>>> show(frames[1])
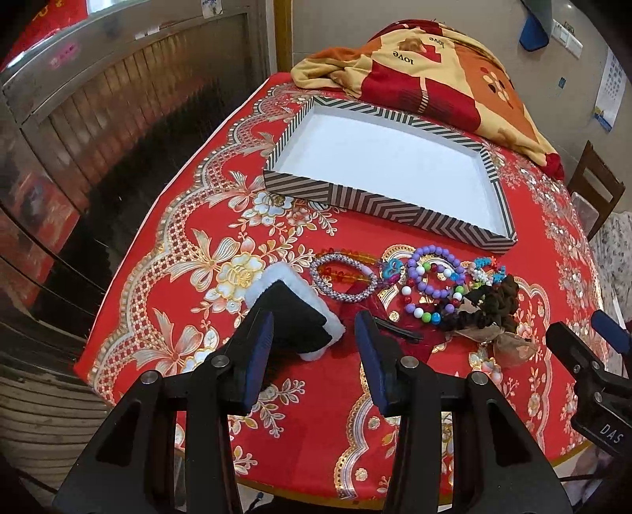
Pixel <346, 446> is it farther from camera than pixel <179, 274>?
nope
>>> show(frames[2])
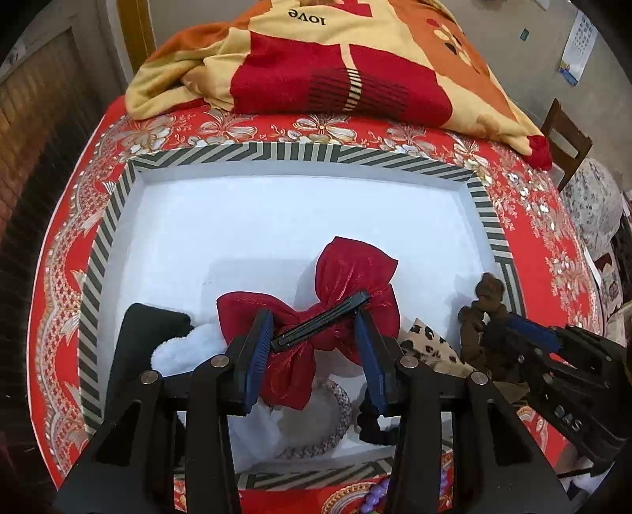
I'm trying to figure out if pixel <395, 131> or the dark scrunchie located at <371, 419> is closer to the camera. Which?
dark scrunchie located at <371, 419>
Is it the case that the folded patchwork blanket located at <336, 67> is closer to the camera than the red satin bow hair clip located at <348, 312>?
nope
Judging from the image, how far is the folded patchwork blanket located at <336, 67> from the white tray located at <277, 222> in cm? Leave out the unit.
20.1
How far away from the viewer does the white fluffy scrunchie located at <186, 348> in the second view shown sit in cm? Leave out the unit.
10.3
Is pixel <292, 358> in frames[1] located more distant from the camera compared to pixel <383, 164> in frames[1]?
nope
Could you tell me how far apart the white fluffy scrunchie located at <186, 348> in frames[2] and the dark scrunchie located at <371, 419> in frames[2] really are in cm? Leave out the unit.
11.1
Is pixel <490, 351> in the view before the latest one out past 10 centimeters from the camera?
yep
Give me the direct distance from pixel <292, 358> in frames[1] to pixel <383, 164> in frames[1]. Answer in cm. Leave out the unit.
28.0
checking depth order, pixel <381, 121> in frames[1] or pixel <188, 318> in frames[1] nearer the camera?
pixel <188, 318> in frames[1]
